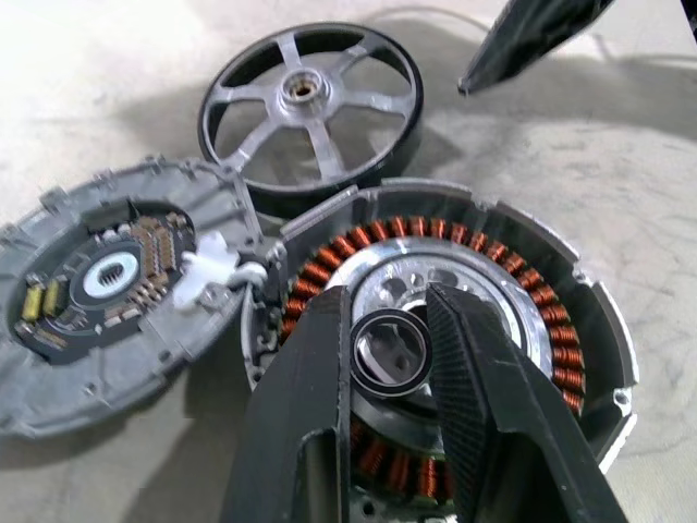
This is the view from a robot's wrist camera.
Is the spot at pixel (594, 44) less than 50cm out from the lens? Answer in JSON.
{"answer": true}
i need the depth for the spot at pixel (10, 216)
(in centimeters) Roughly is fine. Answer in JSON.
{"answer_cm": 14}
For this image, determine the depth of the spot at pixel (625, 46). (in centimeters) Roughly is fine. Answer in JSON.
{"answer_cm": 25}
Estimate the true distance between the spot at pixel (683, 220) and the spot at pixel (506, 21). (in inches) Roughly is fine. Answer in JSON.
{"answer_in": 4}
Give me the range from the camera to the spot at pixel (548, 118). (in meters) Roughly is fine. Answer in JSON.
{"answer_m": 0.20}
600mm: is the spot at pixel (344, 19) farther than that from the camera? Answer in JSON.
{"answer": false}
